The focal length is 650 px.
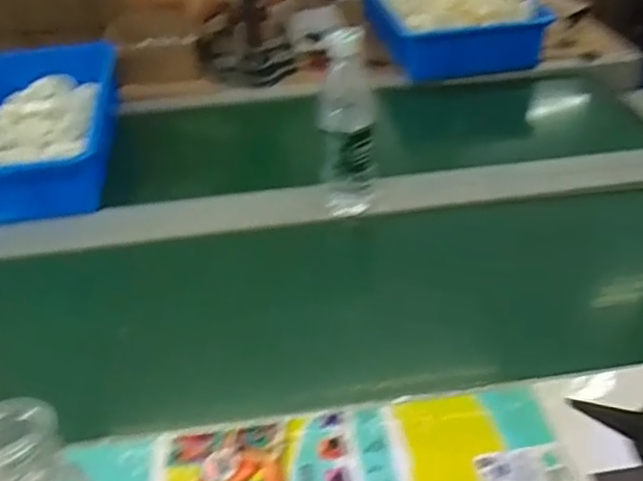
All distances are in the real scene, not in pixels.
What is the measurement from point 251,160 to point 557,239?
930mm

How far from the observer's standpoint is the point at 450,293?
1015mm

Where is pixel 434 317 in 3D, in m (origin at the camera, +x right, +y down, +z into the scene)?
(0.180, 0.122, 1.029)

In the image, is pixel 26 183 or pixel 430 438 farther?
pixel 26 183

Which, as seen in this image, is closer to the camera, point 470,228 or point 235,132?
point 470,228

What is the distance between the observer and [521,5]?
3.880 feet

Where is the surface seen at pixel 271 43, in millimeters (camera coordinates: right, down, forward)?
(-93, -371, 1234)

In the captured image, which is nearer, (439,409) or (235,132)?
(439,409)

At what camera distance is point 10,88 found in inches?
46.04

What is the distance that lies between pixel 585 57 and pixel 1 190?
1.022m

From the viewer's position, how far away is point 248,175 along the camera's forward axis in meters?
1.714

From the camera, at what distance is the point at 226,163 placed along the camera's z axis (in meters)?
1.693

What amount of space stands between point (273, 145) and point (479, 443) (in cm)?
121.8

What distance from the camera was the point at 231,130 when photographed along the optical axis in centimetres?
163.6

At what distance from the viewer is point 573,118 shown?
1.221m

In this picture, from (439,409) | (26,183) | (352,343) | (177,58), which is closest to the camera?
(439,409)

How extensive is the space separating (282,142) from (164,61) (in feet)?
1.285

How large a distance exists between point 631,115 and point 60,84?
1.017 meters

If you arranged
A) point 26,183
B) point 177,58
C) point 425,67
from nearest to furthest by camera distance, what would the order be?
point 26,183 → point 425,67 → point 177,58

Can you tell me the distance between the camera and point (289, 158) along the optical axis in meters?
1.690

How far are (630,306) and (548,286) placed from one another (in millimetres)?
121

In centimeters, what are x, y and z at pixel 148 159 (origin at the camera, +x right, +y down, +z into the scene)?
(-42.9, -20.0, 162.9)

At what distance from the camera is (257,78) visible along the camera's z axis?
1.209m
